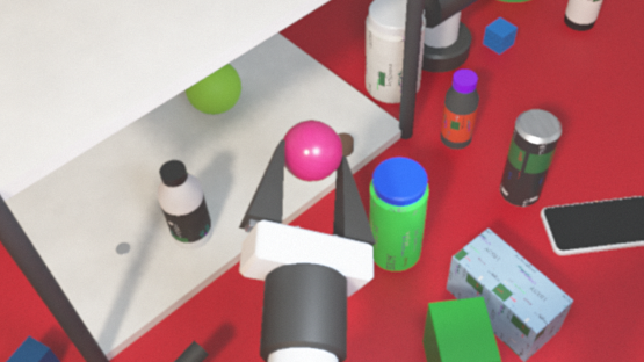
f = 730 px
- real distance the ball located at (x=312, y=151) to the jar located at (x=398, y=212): 183 mm
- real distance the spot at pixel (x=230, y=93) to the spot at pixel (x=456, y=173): 325 mm
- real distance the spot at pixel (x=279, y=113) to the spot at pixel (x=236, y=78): 79 mm
